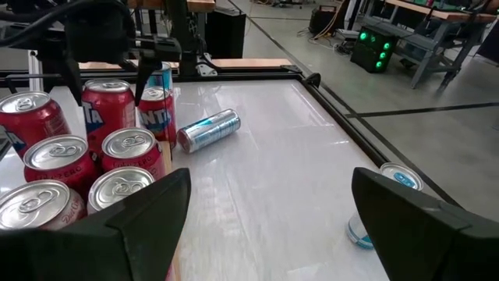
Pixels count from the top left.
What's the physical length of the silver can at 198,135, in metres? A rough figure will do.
approximately 0.14 metres
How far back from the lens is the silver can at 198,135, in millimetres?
approximately 495 millimetres
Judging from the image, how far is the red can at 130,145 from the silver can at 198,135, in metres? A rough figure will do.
approximately 0.23 metres
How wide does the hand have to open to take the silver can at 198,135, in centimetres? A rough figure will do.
approximately 5 centimetres
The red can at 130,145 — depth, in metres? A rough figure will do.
approximately 0.27 metres
